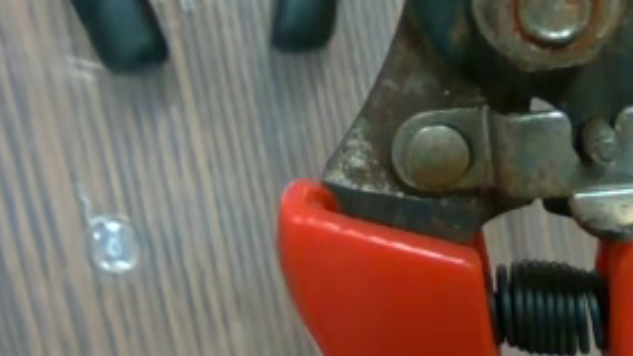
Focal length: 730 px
Give me the range from the camera to the spot at pixel 325,246. Answer: Somewhere near 74mm.
At what distance from the camera does the spot at pixel 431,82 appear? Answer: Approximately 69mm.
How long would a straight line from the spot at pixel 325,246 to the spot at pixel 41,176 be? Answer: Roughly 86mm.
